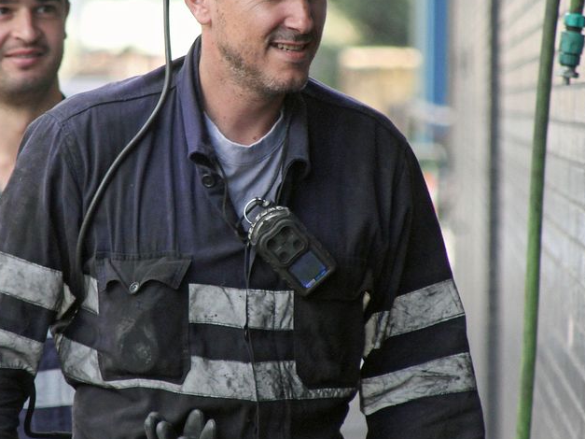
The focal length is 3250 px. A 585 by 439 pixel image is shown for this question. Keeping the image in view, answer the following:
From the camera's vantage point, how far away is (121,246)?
581 cm

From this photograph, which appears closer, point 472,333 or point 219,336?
point 219,336

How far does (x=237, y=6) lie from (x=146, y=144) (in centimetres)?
32

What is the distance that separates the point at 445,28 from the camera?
4006cm

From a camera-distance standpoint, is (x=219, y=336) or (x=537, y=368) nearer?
(x=219, y=336)

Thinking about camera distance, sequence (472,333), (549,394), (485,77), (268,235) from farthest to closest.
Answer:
(472,333) → (485,77) → (549,394) → (268,235)

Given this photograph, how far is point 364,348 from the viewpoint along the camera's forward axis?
6153mm

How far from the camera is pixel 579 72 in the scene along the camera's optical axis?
7.19 metres

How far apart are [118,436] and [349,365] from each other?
1.49ft

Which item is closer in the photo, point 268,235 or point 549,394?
point 268,235

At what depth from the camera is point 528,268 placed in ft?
22.7

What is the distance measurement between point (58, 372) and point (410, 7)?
2507 inches

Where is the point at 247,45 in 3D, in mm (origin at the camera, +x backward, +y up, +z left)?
(-5840, 313, 80)

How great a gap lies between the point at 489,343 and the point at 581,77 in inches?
345

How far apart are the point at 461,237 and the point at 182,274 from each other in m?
19.2

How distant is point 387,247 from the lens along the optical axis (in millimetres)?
6060

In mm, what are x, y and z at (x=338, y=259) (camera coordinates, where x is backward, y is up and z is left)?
(-5864, -72, -82)

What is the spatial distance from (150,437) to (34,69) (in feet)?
6.96

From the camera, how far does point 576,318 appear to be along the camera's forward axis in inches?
291

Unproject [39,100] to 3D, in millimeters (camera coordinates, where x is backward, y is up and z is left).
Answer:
(-7668, 281, 597)

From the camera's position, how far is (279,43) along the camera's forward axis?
5817 mm

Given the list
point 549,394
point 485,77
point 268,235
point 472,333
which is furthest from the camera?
point 472,333

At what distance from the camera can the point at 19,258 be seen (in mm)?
5847
